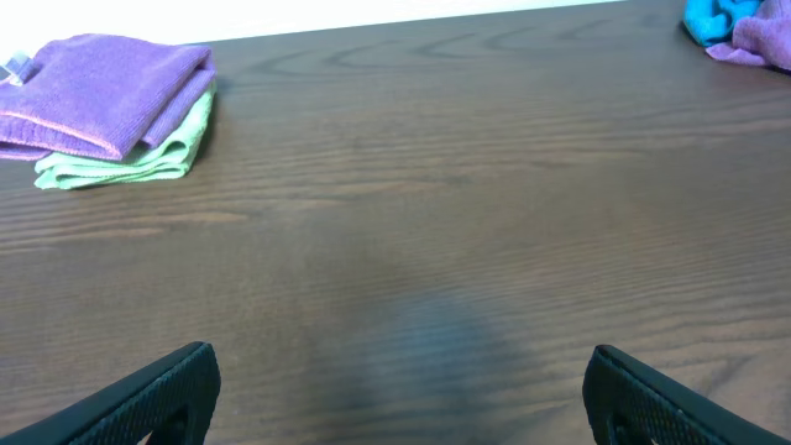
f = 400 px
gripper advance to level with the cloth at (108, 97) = 10.5 in
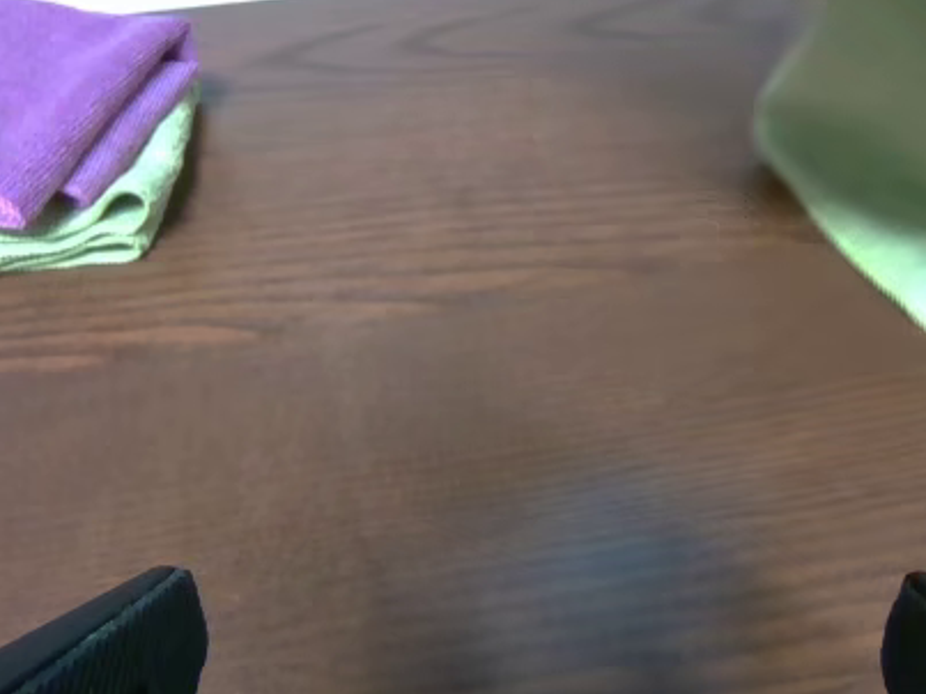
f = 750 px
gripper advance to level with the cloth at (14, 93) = 11.0 in
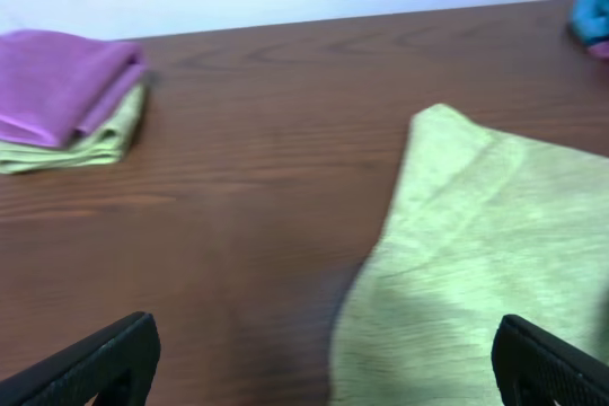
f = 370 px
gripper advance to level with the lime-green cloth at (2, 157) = 8.8 in
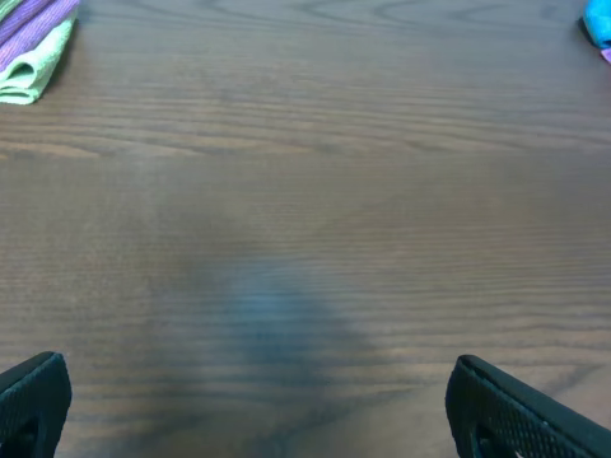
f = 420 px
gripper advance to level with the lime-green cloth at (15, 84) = 10.1 in
